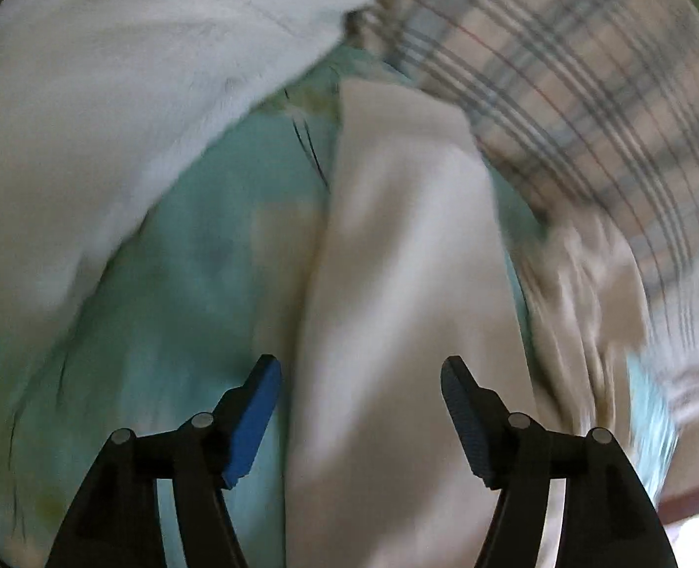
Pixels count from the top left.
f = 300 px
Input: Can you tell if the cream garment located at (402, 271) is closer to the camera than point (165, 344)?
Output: no
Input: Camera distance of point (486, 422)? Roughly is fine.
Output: Its depth is about 8 centimeters.
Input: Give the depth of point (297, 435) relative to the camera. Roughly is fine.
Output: Estimated at 14 centimeters.
